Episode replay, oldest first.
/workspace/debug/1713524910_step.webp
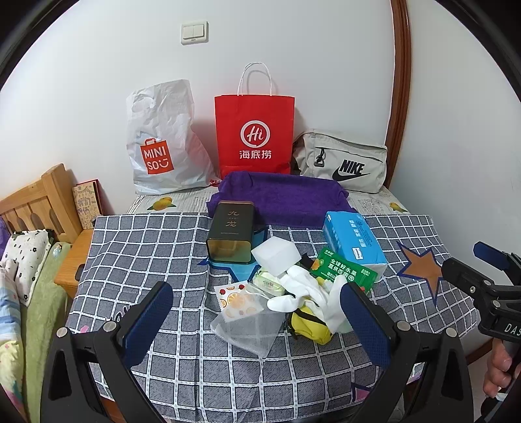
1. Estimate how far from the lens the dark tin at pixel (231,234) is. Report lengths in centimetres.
The range from the camera to the dark tin at pixel (231,234) is 34.2 cm.
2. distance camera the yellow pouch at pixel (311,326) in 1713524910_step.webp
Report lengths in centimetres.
The distance from the camera to the yellow pouch at pixel (311,326) in 1713524910_step.webp is 24.8 cm.
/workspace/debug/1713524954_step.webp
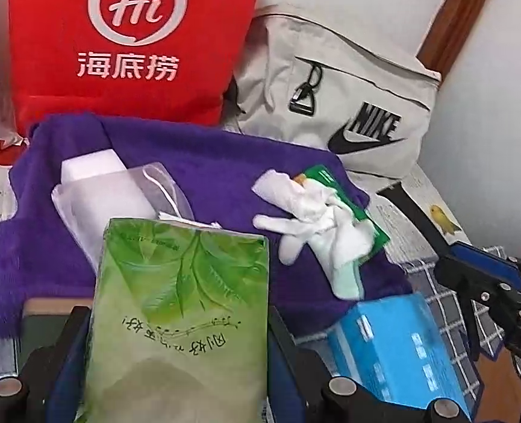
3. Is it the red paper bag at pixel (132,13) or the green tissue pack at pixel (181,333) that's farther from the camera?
Checking the red paper bag at pixel (132,13) against the green tissue pack at pixel (181,333), the farther from the camera turns out to be the red paper bag.
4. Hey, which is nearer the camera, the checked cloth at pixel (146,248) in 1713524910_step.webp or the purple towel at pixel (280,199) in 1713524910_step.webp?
Looking at the checked cloth at pixel (146,248) in 1713524910_step.webp and the purple towel at pixel (280,199) in 1713524910_step.webp, what sits nearer the lens is the checked cloth.
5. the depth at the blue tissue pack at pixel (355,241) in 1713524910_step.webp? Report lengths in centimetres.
The camera sees the blue tissue pack at pixel (355,241) in 1713524910_step.webp at a depth of 33.9 cm.
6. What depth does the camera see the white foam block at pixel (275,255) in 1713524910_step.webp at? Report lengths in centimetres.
The camera sees the white foam block at pixel (275,255) in 1713524910_step.webp at a depth of 28.3 cm.
